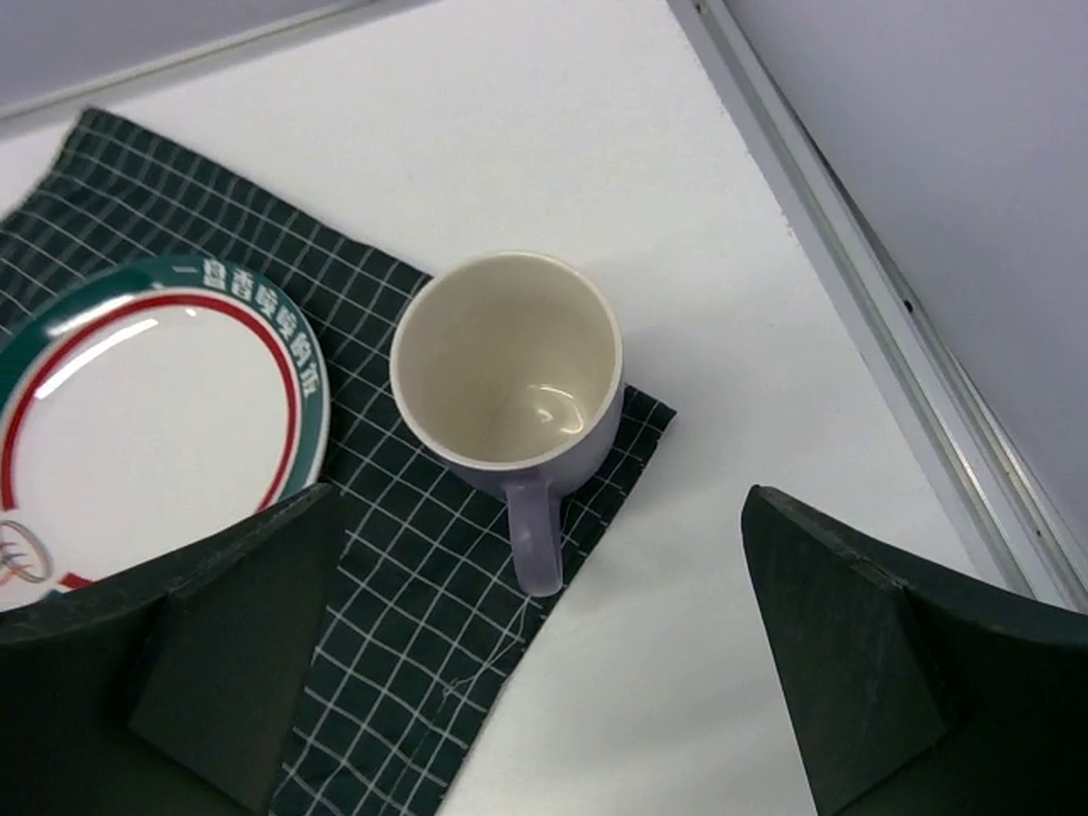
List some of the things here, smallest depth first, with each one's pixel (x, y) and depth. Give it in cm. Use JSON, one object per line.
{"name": "dark checkered cloth", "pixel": [429, 616], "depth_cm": 29.2}
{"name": "white plate", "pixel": [153, 407], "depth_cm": 34.3}

